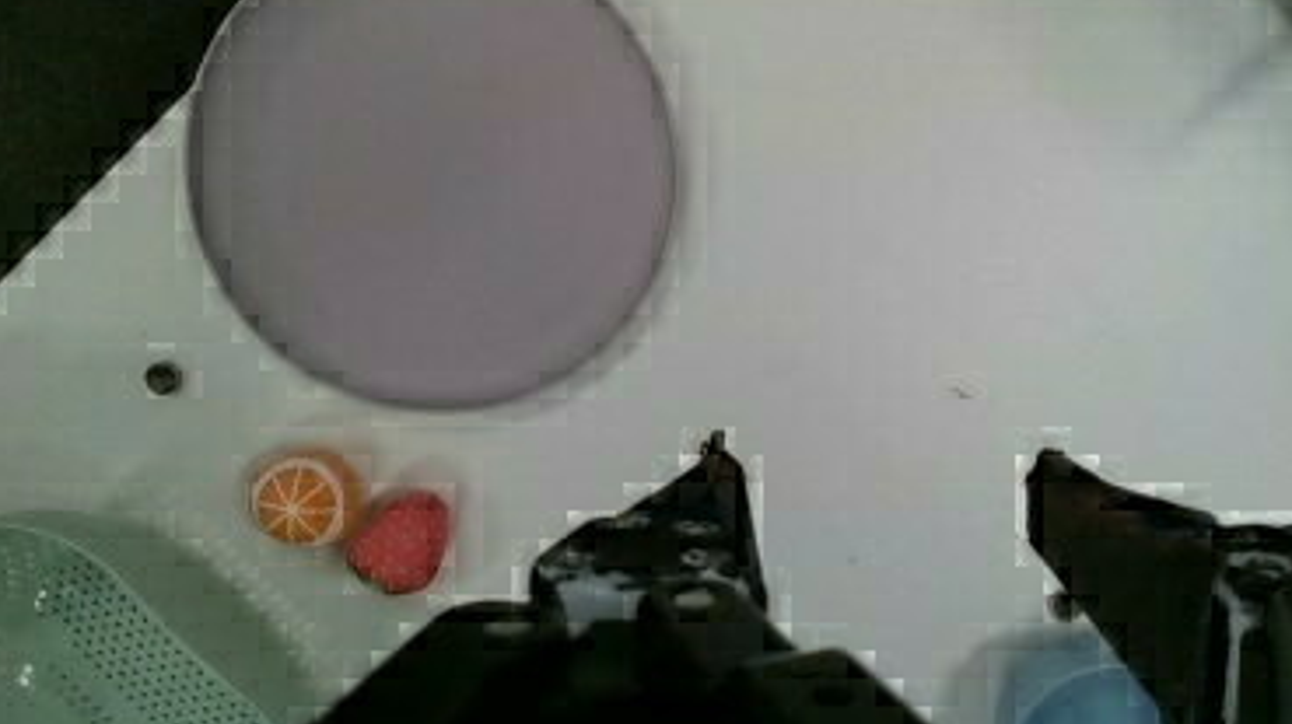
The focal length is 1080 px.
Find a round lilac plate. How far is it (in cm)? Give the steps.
Location: (432, 159)
Edge pixels: (190, 162), (674, 162)
Span in the image = 674 - 190 = 484 px
Physical span ≈ 22.2 cm
Distance = focal length * physical span / span in the image = 1080 * 22.2 / 484 = 49.5 cm
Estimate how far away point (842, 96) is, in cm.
52.7
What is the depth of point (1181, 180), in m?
0.538
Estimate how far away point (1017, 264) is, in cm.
53.3
